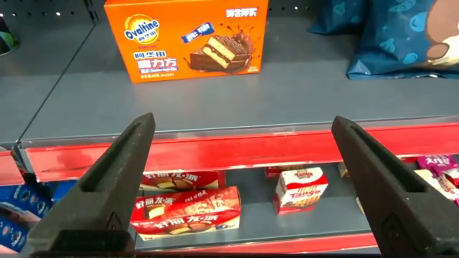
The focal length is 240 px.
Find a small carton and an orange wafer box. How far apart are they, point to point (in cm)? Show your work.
Small carton: at (300, 190), depth ≈ 54.1 cm
Orange wafer box: at (188, 39), depth ≈ 28.0 cm
Offset in the image plane ≈ 32.8 cm
Depth offset = 54.1 - 28.0 = 26.1 cm
Total distance = √(offset in the image plane² + depth offset²) = √(32.8² + 26.1²) = 41.9 cm
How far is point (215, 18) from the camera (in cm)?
26.5
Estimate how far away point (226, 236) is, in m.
0.586
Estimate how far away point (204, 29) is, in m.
0.273
